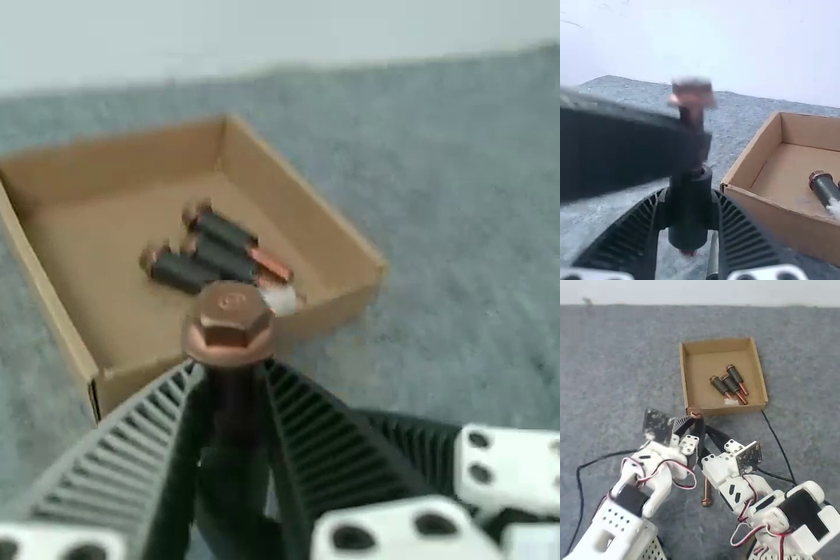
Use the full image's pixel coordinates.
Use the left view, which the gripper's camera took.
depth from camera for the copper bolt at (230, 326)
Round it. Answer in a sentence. The copper bolt at (230, 326) is at a depth of 11 cm.
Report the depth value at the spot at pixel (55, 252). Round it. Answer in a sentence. The scene depth at the spot at pixel (55, 252) is 29 cm.
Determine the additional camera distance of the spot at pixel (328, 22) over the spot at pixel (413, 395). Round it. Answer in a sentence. With the spot at pixel (413, 395) set to zero depth, the spot at pixel (328, 22) sits at 22 cm.
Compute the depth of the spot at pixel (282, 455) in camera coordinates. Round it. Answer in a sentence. The distance from the camera to the spot at pixel (282, 455) is 9 cm.
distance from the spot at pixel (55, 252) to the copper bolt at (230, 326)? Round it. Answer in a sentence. Going straight from the spot at pixel (55, 252) to the copper bolt at (230, 326) covers 21 cm.
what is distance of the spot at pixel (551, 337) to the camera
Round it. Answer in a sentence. The scene depth at the spot at pixel (551, 337) is 30 cm.
